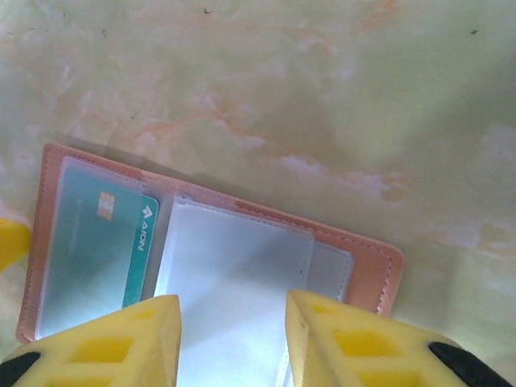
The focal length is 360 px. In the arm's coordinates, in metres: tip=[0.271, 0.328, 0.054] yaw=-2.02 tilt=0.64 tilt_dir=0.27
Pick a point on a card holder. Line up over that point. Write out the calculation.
Card holder: pixel (354, 269)
Where the gripper would land: (277, 274)
Offset right in the picture ≈ 0.026 m
Offset up in the picture ≈ 0.002 m
Picture right, in the arm's axes = (cos(yaw), sin(yaw)) = (cos(-2.02), sin(-2.02)) = (-0.434, -0.901)
Picture up, in the arm's axes = (-sin(yaw), cos(yaw)) = (0.901, -0.434)
Move = offset right × picture right + offset up × picture up = 0.026 × (-0.434, -0.901) + 0.002 × (0.901, -0.434) = (-0.009, -0.024) m
Goal = tip + move = (0.271, 0.328) + (-0.009, -0.024) = (0.262, 0.304) m
Distance to move = √((-0.009)² + (-0.024)²) = 0.026 m
Lined up already (within 0.02 m)? 0.026 ≥ 0.02, so no
